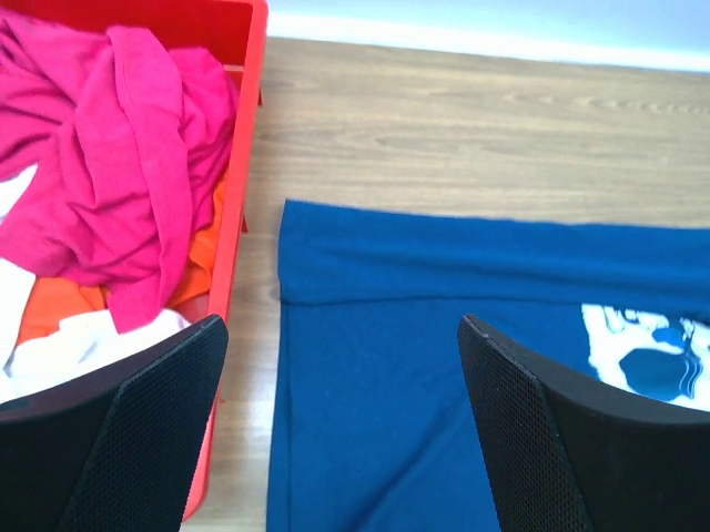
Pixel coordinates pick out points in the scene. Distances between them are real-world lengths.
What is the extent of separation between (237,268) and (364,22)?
33.2 cm

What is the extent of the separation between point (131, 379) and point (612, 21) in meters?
0.629

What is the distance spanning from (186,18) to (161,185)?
19.3 cm

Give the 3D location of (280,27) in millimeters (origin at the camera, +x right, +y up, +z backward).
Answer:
(-89, 279, -492)

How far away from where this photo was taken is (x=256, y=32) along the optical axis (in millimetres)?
382

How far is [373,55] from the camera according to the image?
1.623 feet

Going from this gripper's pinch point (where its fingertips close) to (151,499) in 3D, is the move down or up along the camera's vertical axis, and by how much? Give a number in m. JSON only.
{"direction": "down", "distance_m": 0.033}

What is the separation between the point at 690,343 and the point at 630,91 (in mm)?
308

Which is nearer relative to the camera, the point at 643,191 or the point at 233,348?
the point at 233,348

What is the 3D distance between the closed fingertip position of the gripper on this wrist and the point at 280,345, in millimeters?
220

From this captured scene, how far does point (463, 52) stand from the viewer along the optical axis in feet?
1.679

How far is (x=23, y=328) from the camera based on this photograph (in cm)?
30.5

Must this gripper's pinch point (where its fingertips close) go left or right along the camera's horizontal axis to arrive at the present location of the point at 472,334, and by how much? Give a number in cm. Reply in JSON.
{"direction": "right", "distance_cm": 4.2}

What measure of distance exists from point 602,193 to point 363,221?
259 mm

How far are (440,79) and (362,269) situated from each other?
25.8 centimetres

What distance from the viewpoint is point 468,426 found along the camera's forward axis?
0.350 metres

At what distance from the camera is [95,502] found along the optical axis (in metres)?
0.077

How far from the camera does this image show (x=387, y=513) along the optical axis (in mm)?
318

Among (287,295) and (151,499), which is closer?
(151,499)

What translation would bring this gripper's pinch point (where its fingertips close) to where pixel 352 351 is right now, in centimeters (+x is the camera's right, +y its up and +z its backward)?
(0.2, -4.8, -21.1)

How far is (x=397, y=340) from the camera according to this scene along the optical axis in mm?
368

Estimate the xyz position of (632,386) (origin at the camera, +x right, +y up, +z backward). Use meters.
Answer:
(0.237, -0.099, -0.370)

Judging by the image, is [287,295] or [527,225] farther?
[527,225]

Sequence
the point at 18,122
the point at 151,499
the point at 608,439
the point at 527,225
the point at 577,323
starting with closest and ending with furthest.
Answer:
the point at 608,439 → the point at 151,499 → the point at 18,122 → the point at 577,323 → the point at 527,225

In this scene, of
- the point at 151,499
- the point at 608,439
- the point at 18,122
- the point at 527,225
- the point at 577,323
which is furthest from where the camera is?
the point at 527,225

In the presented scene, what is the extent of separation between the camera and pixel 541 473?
8.3 centimetres

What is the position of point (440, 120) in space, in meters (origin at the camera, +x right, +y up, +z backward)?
(0.090, 0.163, -0.468)
